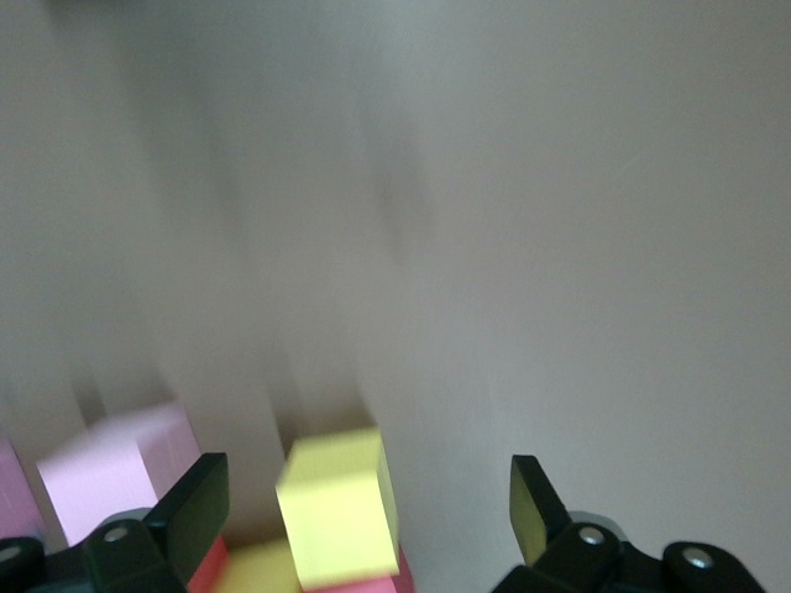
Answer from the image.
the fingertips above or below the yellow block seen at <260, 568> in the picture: Above.
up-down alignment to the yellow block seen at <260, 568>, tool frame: Down by 131 millimeters.
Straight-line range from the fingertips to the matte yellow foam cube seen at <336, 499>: 103 millimeters.
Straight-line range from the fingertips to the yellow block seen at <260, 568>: 212 millimeters.
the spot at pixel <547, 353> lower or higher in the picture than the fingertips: Higher.
